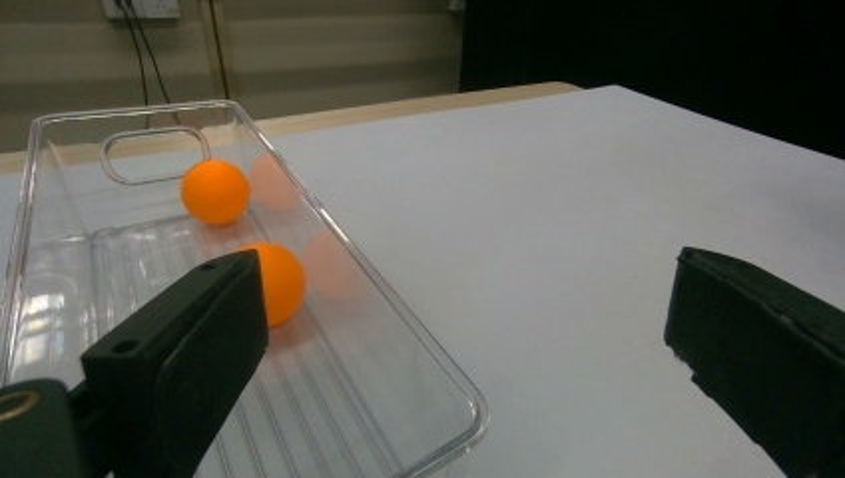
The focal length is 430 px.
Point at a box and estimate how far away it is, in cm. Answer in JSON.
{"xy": [361, 405], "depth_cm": 18.7}
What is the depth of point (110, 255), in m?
0.247
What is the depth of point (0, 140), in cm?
113.5
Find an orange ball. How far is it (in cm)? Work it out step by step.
Location: (216, 184)
Edges: (216, 160), (216, 224)
Apparent span = 224 - 160 = 64 px
True span: about 3.9 cm
Depth = focal length * true span / apparent span = 430 * 3.9 / 64 = 26.2 cm
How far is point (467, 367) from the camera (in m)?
0.209
